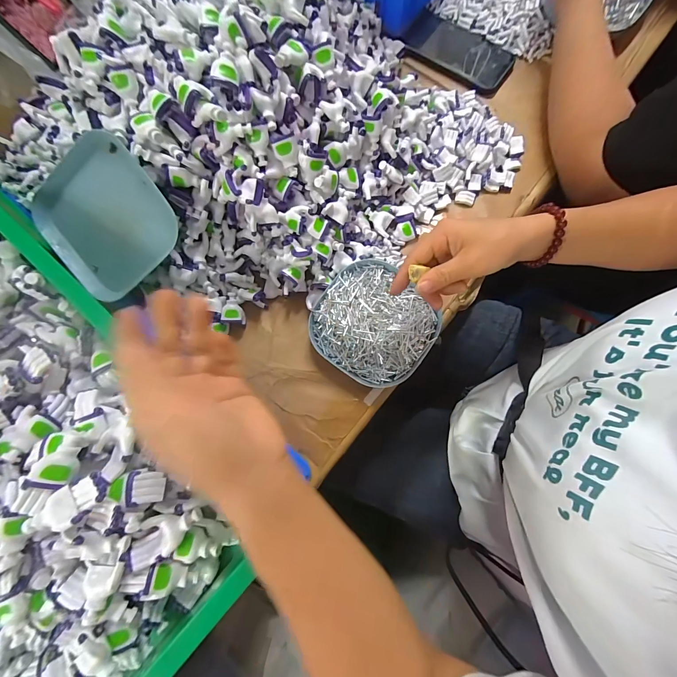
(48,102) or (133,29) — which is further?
(48,102)

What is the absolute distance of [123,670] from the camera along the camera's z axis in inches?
9.98

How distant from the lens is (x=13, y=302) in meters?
0.326

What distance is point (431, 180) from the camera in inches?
17.63

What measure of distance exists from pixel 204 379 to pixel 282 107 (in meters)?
0.301

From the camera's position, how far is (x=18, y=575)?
0.247 metres

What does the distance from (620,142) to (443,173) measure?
19.1cm

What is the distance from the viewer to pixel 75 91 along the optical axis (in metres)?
0.360

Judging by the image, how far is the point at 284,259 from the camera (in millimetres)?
386

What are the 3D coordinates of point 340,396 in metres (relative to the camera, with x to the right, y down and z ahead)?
(0.002, 0.073, 0.395)

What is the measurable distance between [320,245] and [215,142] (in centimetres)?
14.9

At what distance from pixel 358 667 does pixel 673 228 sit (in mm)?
413

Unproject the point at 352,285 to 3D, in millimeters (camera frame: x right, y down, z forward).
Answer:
(17, -63, 380)

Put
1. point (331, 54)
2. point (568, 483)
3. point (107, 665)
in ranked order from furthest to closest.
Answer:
point (331, 54) > point (107, 665) > point (568, 483)

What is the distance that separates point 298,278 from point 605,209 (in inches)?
12.36

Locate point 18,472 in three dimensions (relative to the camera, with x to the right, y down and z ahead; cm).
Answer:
(-25.9, 10.9, 25.4)

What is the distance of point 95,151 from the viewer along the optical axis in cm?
33.2

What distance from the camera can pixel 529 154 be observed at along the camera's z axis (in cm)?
45.3

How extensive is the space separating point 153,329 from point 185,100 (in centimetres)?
24.1

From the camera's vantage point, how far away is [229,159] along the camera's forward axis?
1.077ft

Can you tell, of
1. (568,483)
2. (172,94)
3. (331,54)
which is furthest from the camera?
(331,54)

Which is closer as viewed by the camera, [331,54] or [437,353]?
[331,54]

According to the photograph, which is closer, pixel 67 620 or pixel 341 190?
pixel 67 620
